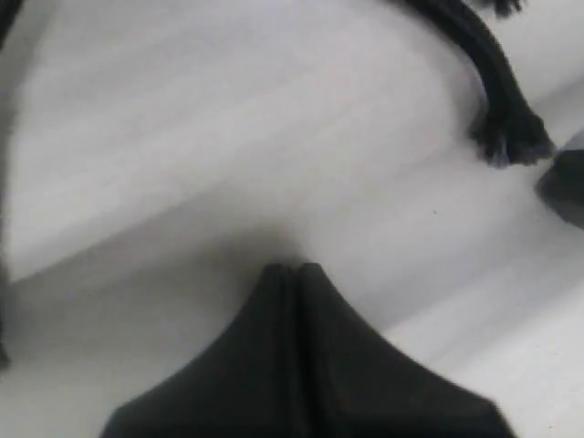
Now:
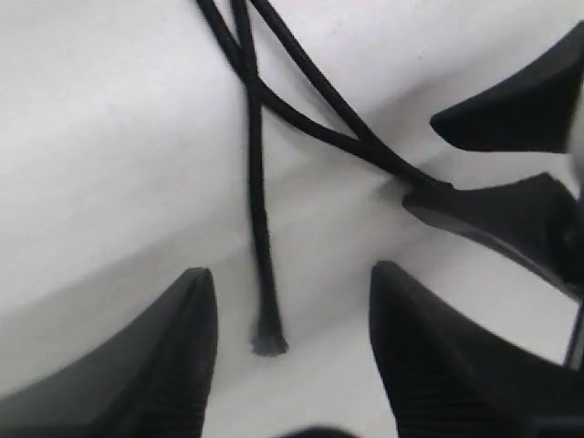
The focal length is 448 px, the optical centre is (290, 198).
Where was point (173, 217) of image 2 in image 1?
[28, 136]
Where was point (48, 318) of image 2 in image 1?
out of view
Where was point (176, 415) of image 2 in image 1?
on the gripper
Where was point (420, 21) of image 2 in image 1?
out of view
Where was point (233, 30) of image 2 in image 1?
out of view
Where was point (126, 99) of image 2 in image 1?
out of view
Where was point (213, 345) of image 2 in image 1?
on the gripper
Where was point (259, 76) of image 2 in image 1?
out of view
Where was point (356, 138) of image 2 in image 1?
out of view
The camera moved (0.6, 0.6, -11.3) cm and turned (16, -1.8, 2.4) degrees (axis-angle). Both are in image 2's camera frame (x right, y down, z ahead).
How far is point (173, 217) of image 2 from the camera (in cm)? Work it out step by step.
In image 1: (28, 136)
Lens distortion: small
Corrected for the turn = (28, 136) rotated by (-16, 1.8, -2.4) degrees = (46, 273)
Parallax in x = 46 - 173 = -127 px
Pixels from centre = 46 - 290 = -244 px
Depth = (focal length × move right - pixels from centre × move ahead) / parallax = (448 × 0.6 - (-244) × (-11.3)) / (-127) = (268.8 - 2757.2) / (-127) = -2488.4 / (-127) = 19.6 cm
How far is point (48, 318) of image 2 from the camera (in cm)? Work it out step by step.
In image 1: out of view, so can't triangulate
Depth ≈ 18.8 cm
